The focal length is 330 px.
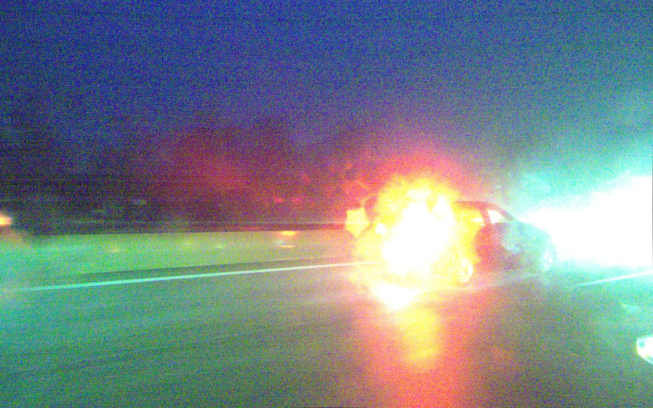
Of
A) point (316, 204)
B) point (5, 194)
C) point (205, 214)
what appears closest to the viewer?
point (316, 204)

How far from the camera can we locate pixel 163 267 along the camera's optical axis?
7.70m

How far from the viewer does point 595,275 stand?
7.54 metres

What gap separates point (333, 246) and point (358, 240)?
0.41 m

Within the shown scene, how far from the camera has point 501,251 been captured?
7.11m

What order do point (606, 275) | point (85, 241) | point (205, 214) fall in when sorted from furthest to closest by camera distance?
point (205, 214) → point (606, 275) → point (85, 241)

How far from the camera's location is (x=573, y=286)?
6596 millimetres

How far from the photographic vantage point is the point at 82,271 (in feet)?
23.0

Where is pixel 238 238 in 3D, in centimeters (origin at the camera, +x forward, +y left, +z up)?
(877, 238, -80)

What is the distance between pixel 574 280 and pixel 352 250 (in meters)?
5.19

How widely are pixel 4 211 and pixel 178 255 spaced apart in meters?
9.76

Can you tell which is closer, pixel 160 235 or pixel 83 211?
pixel 160 235

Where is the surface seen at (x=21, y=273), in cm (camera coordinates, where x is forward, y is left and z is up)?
(658, 605, -127)

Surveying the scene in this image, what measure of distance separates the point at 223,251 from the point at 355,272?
4479 millimetres

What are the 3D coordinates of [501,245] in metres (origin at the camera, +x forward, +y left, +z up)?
(7.20, -3.72, -0.82)

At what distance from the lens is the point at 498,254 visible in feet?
23.2

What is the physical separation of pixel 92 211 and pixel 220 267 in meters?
21.9

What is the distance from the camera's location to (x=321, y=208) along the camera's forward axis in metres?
5.71

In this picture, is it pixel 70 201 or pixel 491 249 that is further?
pixel 70 201

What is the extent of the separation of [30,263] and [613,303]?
10630 mm

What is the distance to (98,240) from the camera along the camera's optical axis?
24.1 feet

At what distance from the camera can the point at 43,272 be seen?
6729mm
